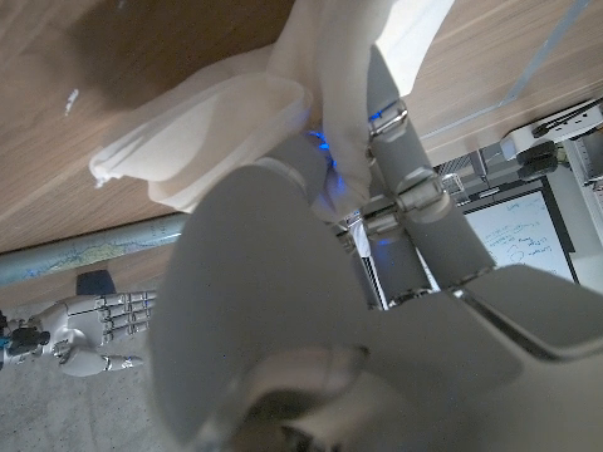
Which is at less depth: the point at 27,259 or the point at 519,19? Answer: the point at 519,19
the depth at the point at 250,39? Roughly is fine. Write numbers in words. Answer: eighteen centimetres
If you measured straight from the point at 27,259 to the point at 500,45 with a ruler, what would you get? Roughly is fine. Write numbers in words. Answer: sixty-two centimetres
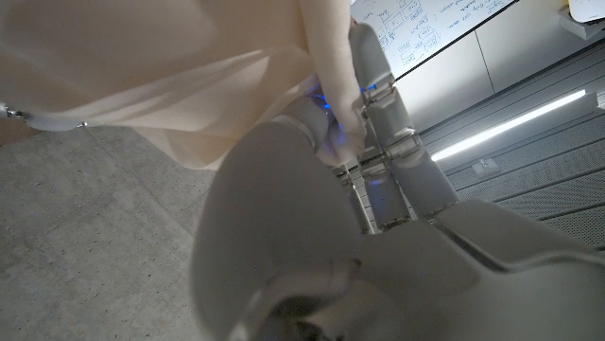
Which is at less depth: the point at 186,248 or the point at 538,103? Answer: the point at 186,248
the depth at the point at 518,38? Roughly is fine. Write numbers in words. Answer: one hundred seventy-nine centimetres
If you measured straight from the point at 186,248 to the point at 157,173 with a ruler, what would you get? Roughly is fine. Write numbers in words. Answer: thirty-six centimetres
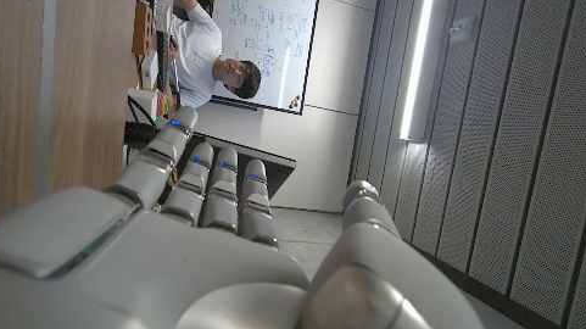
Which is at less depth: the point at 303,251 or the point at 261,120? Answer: the point at 303,251
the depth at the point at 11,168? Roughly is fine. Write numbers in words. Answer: twenty centimetres
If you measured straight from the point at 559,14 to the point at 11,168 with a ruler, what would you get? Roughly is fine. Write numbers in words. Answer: one hundred eighty-one centimetres
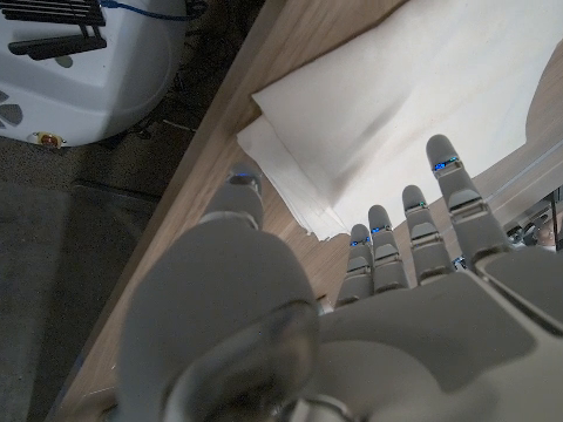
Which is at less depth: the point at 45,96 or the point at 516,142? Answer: the point at 516,142
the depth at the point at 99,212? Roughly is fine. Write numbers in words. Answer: one hundred twenty centimetres
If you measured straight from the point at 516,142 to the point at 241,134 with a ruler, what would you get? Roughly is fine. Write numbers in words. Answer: thirty-three centimetres
